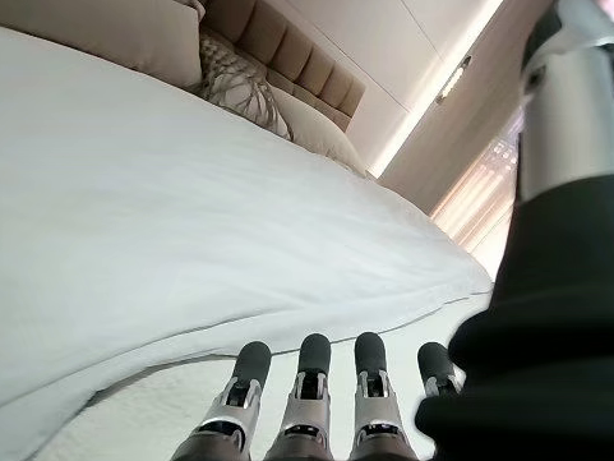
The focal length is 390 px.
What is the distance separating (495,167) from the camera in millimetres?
2821

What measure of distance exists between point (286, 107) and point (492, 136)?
1.811 metres

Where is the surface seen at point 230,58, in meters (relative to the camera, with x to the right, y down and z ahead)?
(-0.272, -0.631, 1.519)

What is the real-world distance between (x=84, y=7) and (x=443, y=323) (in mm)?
1201

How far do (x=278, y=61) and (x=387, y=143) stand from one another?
1435mm

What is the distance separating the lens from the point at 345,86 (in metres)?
2.270

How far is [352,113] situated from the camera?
2414 mm

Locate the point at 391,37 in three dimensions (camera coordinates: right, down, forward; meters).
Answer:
(0.533, -1.193, 2.475)

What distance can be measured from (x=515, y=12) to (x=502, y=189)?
1199 millimetres

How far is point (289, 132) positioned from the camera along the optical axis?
1.637m

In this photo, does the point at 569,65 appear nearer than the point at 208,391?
Yes

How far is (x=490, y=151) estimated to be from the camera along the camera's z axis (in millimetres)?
2838

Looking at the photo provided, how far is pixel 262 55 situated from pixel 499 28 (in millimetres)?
1884

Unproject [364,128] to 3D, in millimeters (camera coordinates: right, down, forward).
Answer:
(423, -730, 2829)

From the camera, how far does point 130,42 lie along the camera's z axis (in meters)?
1.215

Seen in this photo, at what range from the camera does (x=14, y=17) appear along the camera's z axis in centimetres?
100.3

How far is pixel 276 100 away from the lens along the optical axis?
65.89 inches

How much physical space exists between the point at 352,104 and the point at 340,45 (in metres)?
0.318

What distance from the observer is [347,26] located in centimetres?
223.2
